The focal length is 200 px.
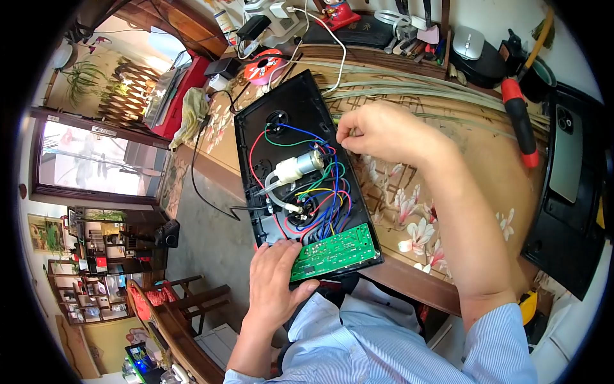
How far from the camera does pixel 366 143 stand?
0.728ft

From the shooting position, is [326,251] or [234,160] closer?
[326,251]

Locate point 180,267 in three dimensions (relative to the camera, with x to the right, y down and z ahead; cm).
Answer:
(-153.9, 79.0, 168.1)

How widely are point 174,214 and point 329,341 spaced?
2193 mm

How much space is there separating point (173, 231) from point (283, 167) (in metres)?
2.07

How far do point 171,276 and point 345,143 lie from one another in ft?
8.69

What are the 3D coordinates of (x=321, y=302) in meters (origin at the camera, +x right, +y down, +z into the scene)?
(0.006, 0.271, 0.451)

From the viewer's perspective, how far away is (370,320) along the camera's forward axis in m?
0.36

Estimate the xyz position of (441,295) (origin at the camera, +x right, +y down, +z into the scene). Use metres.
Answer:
(0.191, 0.155, 0.236)

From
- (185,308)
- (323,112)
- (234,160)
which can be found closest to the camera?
(323,112)

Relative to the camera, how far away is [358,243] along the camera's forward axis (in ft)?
0.80

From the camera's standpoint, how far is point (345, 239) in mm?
255

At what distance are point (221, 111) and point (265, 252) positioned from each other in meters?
0.40

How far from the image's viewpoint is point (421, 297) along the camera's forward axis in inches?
9.78

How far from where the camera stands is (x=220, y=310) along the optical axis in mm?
1219

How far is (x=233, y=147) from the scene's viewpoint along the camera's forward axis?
1.385 ft

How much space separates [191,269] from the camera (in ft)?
5.19

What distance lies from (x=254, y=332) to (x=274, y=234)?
0.570ft

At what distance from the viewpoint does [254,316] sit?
9.78 inches

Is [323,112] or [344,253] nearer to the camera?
[344,253]

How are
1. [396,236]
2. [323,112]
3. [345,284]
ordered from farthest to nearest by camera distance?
[345,284] > [323,112] > [396,236]

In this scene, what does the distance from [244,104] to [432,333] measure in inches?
48.89
